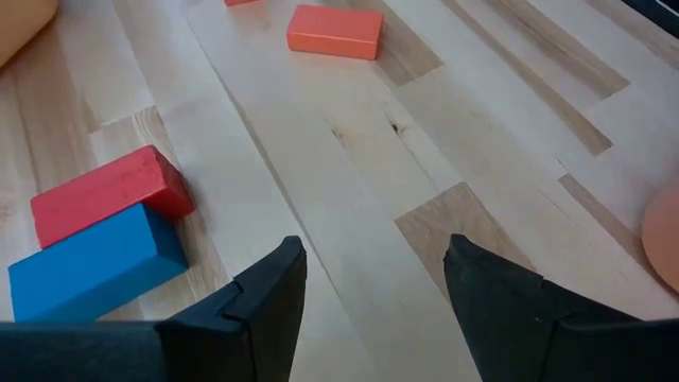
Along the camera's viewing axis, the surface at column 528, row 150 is 0.19 metres out.
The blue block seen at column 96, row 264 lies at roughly 0.15 metres from the camera.
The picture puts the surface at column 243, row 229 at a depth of 0.18 metres.
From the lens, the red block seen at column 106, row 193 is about 0.16 metres away.
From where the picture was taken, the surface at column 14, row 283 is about 0.14 metres away.
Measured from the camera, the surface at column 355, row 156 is 0.20 metres away.
